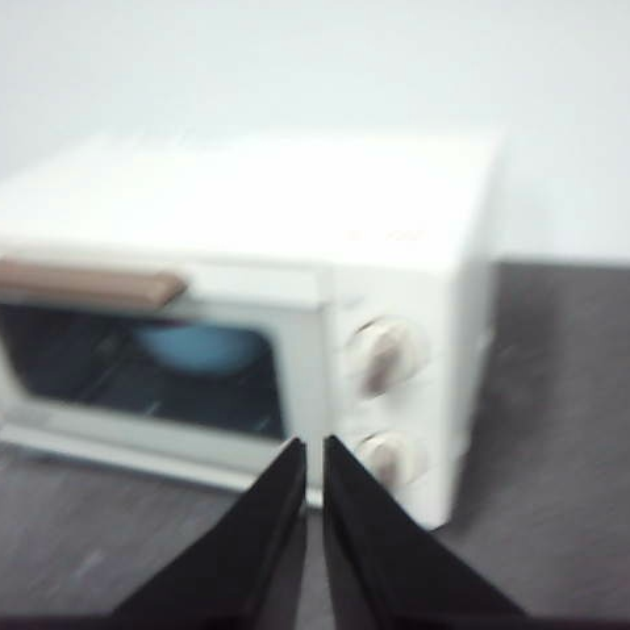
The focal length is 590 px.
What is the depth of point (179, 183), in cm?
40.7
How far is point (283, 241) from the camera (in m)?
0.31
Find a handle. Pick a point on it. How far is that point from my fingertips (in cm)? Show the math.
Where the fingertips would meet: pixel (316, 454), depth ≈ 12.3 cm
Handle: pixel (147, 291), depth ≈ 30.8 cm
Forward = object depth − fingertip depth = 30.8 − 12.3 = 18.5 cm
Right of the fingertips ≈ -8.6 cm
Down from the fingertips ≈ -4.1 cm
Total distance = √(forward² + right² + down²) = √(18.5² + (-8.6)² + (-4.1)²) = 20.8 cm
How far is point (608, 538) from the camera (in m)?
0.37
